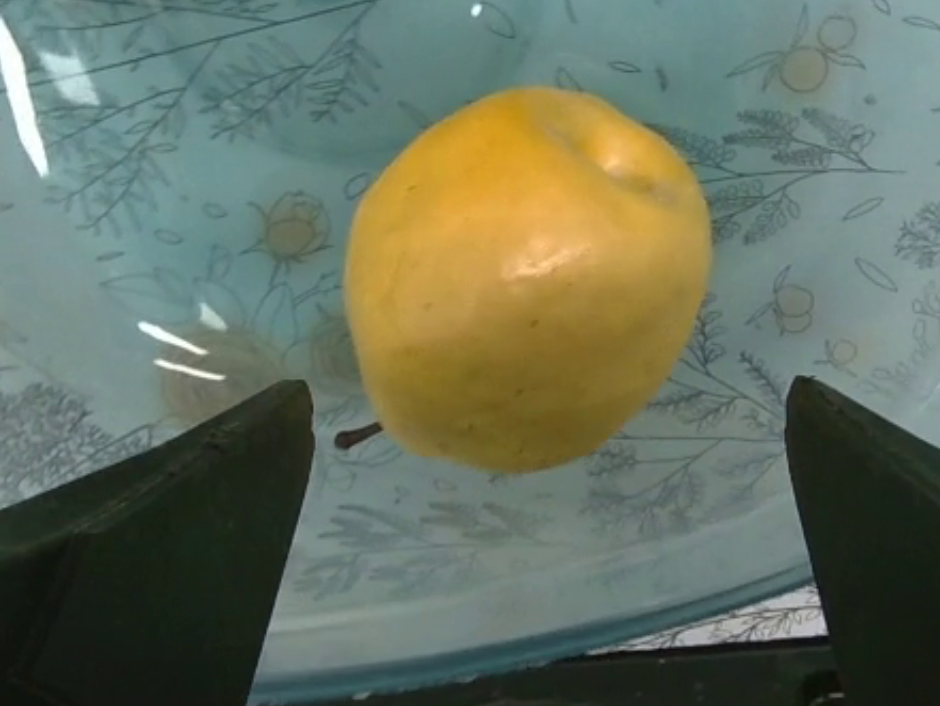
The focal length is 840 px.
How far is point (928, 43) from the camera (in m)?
0.194
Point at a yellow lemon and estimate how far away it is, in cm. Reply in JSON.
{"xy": [525, 276], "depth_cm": 14.2}
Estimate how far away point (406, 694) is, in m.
0.280
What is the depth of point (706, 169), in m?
0.209
